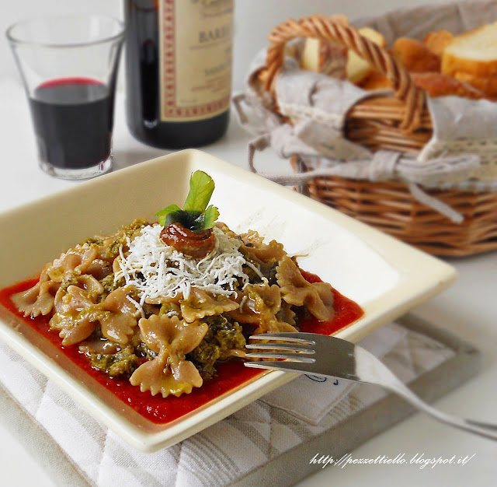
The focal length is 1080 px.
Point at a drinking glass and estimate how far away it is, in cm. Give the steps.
Location: (70, 89)
Edge pixels: (64, 18), (78, 178)
Apparent span = sqrt((78 - 64)^2 + (178 - 18)^2) = 161 px
Real span ≈ 10.0 cm
Depth = focal length * real span / apparent span = 1080 * 10.0 / 161 = 67.1 cm
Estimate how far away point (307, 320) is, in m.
0.515
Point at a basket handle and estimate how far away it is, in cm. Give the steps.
Location: (350, 43)
Edge pixels: (272, 29), (423, 92)
Apparent span = sqrt((423 - 272)^2 + (92 - 29)^2) = 164 px
Real span ≈ 8.6 cm
Depth = focal length * real span / apparent span = 1080 * 8.6 / 164 = 56.6 cm
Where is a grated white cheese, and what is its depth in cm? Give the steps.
Location: (179, 267)
Edge pixels: (120, 265), (241, 268)
Apparent span = sqrt((241 - 120)^2 + (268 - 265)^2) = 121 px
Real span ≈ 5.5 cm
Depth = focal length * real span / apparent span = 1080 * 5.5 / 121 = 49.1 cm
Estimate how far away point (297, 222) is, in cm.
55.6
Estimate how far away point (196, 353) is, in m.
0.476
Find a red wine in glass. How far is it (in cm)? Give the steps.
Location: (73, 122)
Edge pixels: (65, 78), (81, 168)
Apparent span = sqrt((81 - 65)^2 + (168 - 78)^2) = 91 px
Real span ≈ 5.7 cm
Depth = focal length * real span / apparent span = 1080 * 5.7 / 91 = 67.6 cm
